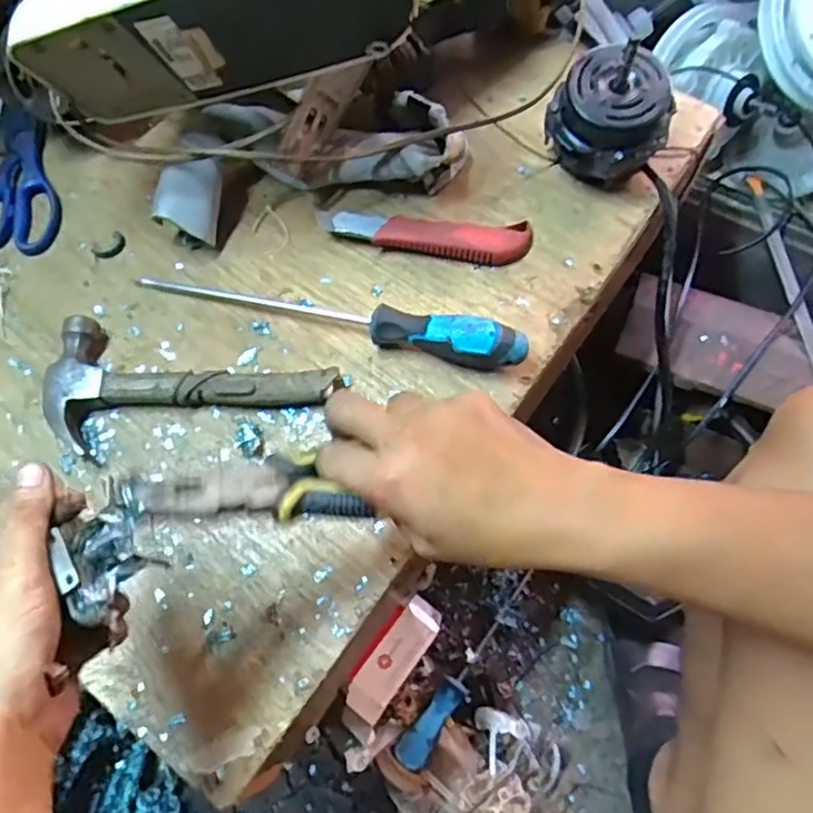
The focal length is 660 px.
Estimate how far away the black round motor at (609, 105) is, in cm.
51.6
